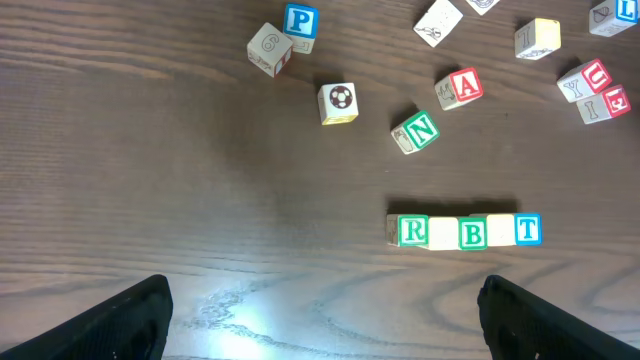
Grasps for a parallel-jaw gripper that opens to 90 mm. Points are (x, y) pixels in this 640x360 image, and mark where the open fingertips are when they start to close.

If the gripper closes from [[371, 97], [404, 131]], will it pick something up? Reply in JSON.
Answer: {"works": false, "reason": "finger_hits_object"}

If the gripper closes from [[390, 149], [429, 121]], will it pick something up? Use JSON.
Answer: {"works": true}

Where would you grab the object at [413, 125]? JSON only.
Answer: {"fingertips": [[392, 118], [427, 149]]}

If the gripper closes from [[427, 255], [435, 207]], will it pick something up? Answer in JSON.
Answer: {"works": true}

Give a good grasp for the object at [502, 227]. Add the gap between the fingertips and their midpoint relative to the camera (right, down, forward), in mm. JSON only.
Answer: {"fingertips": [[457, 204], [458, 256]], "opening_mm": 53, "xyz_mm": [138, 50, 328]}

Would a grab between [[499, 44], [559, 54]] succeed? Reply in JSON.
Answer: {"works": true}

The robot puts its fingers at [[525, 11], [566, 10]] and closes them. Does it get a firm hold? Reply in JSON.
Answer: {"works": false, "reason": "misses"}

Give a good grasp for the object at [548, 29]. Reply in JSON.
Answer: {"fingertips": [[510, 24], [549, 62]]}

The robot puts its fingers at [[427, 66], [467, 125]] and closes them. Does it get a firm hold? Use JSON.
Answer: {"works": true}

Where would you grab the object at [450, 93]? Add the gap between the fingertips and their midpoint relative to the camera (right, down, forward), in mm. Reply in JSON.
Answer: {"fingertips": [[448, 119], [458, 67]], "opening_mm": 59, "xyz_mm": [137, -92, 339]}

